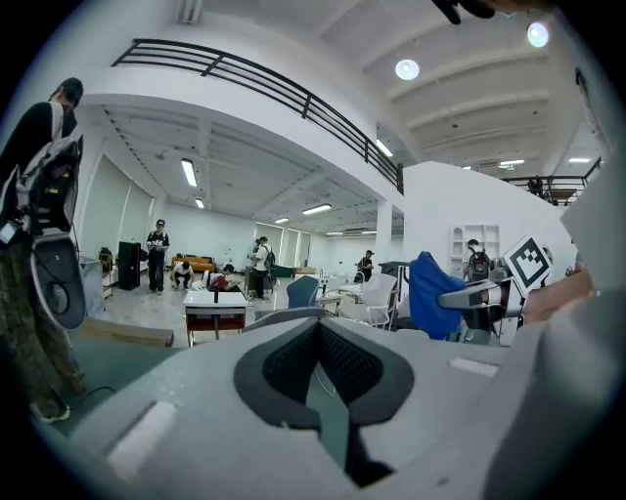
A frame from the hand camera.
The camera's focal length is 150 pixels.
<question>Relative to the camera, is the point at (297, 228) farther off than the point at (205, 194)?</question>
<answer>Yes.</answer>
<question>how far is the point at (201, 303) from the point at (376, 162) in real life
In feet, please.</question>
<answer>13.6 feet.</answer>
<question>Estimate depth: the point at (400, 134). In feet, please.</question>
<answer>11.8 feet.</answer>
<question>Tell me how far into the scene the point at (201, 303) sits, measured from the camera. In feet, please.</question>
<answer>3.7 feet.</answer>
